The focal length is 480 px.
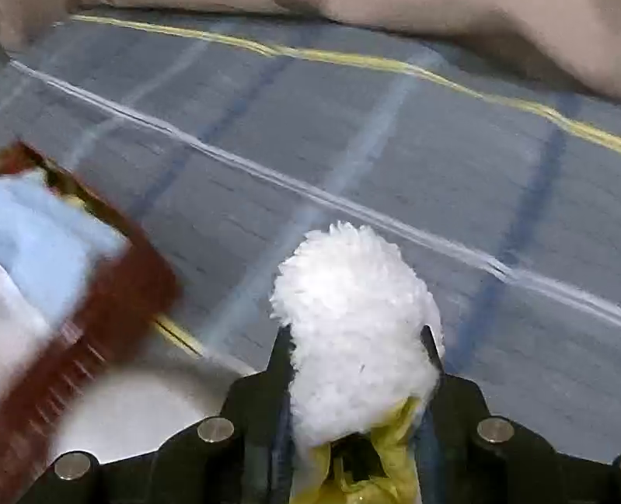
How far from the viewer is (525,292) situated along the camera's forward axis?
21.1 cm

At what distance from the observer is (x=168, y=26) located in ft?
1.43

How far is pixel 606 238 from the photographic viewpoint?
214 mm

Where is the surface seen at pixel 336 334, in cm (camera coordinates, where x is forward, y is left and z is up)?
(9.7, -0.5, -1.7)

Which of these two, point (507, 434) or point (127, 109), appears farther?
point (127, 109)

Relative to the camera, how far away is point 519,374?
0.19 metres

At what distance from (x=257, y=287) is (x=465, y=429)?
0.574ft

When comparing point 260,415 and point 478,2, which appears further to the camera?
point 478,2

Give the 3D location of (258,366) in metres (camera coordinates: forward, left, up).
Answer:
(0.221, 0.025, -0.054)

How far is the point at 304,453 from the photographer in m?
0.09

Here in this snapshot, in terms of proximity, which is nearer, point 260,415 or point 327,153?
point 260,415

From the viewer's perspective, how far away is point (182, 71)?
1.242ft

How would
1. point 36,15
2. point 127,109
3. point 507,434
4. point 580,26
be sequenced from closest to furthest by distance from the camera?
1. point 507,434
2. point 580,26
3. point 127,109
4. point 36,15

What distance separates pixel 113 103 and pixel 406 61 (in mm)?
246

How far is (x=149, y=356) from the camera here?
0.23 m

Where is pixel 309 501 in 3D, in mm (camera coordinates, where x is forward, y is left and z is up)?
(105, 1, -61)

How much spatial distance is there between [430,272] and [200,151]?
0.17m

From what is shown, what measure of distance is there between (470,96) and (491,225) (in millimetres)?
98

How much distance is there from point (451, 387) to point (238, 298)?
16.7cm

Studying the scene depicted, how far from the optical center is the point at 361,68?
0.32 meters

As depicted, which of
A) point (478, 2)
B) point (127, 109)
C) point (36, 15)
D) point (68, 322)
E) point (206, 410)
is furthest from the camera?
point (36, 15)

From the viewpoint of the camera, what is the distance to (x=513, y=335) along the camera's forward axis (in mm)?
202

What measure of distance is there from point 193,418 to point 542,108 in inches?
10.22
